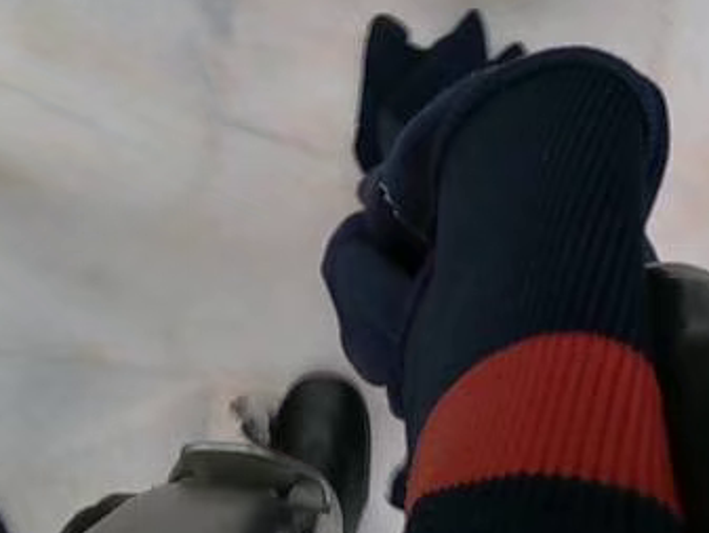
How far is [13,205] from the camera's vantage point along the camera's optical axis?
2.264ft

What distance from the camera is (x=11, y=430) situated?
2.224ft

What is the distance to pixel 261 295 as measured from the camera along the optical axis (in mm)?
666

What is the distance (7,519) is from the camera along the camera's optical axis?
671 mm

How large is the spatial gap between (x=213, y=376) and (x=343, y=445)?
115 millimetres

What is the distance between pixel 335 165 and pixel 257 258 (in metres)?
0.09

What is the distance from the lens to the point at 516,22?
2.189 feet

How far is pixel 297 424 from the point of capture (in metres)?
0.65

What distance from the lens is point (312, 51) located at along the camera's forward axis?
678mm

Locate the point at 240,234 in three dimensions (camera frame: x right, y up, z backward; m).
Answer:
(-0.085, 0.023, -0.671)

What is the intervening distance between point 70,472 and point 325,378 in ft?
0.67

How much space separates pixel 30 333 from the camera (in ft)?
2.23

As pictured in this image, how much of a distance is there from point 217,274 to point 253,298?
0.107 feet

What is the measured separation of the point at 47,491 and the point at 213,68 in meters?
0.35

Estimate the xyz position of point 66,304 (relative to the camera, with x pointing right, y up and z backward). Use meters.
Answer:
(-0.216, -0.030, -0.680)

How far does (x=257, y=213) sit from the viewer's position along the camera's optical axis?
671 mm

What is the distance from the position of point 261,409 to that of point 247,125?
218 millimetres

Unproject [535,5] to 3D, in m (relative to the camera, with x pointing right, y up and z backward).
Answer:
(0.144, 0.207, -0.667)
